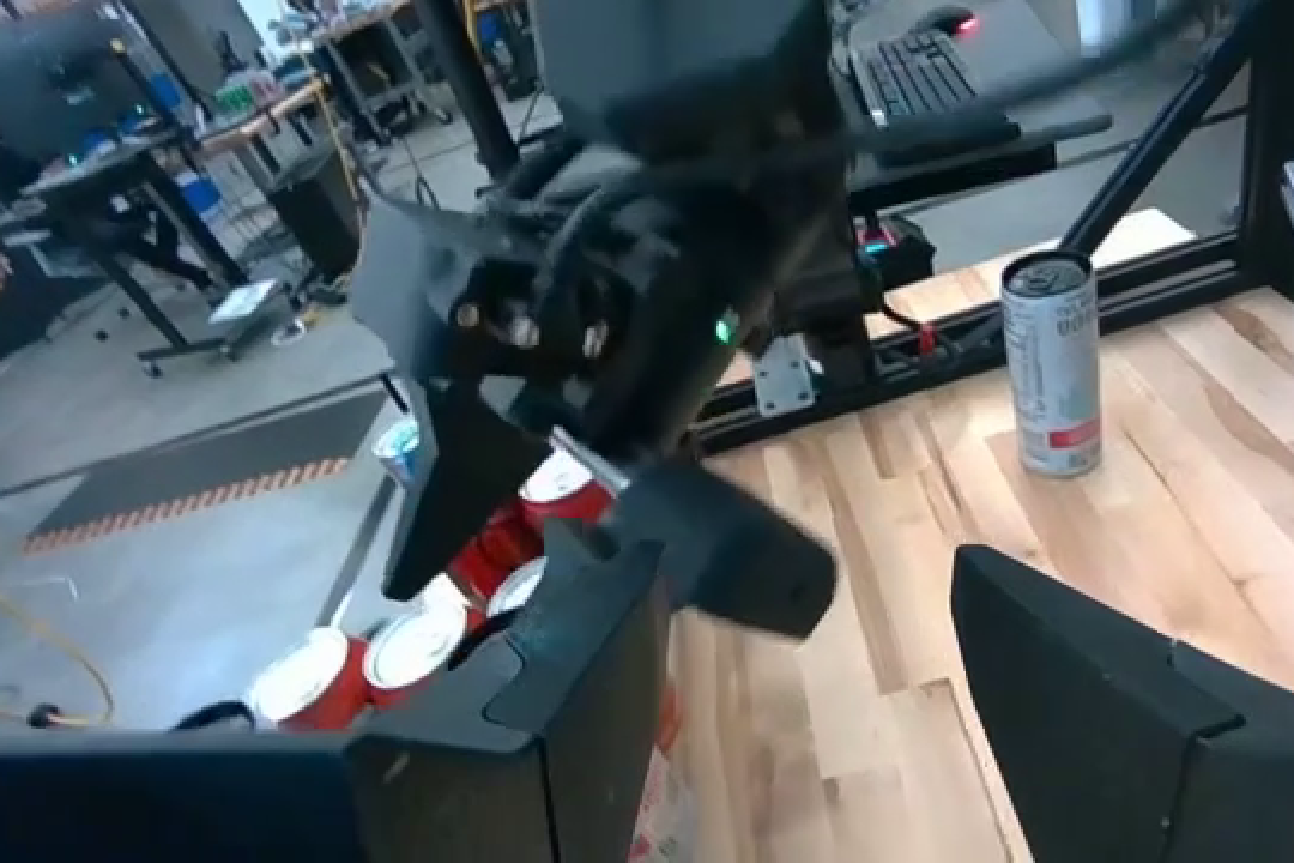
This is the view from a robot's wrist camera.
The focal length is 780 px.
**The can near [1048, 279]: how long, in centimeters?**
Somewhere around 15.7 cm.

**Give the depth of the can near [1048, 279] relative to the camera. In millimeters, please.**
I'd say 481 mm.

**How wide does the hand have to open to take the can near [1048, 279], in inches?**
My estimate is 2.2 in.

